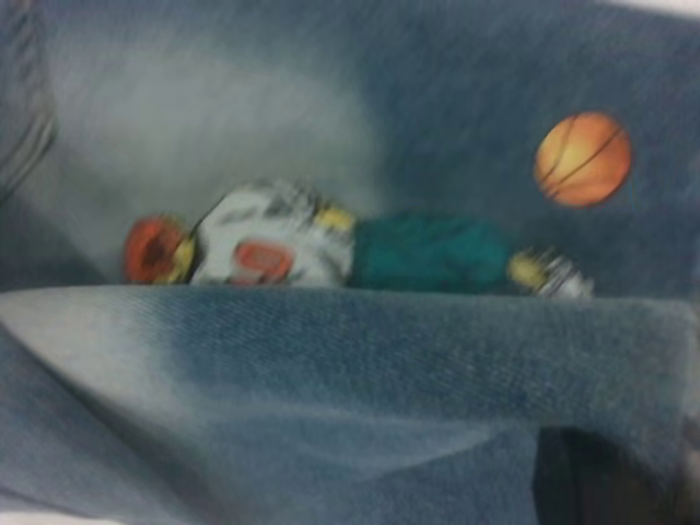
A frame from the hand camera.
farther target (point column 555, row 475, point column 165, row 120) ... Point column 165, row 120
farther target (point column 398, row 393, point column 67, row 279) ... Point column 67, row 279
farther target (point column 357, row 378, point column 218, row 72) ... Point column 218, row 72
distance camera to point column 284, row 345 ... 136 mm
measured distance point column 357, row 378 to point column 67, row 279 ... 164 mm
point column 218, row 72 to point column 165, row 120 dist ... 27 mm
